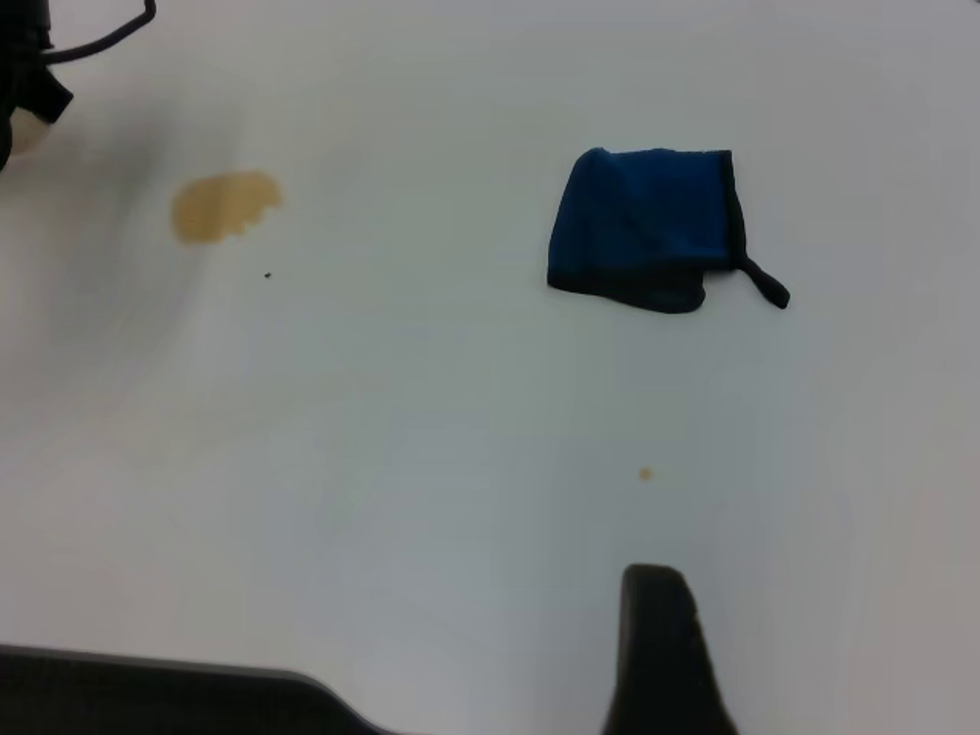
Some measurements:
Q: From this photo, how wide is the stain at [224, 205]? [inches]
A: 2.9 in.
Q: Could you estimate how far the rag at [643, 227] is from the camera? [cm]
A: 60.0 cm.
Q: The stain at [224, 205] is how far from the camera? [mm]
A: 623 mm.
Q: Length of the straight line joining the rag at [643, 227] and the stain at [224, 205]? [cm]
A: 27.7 cm.
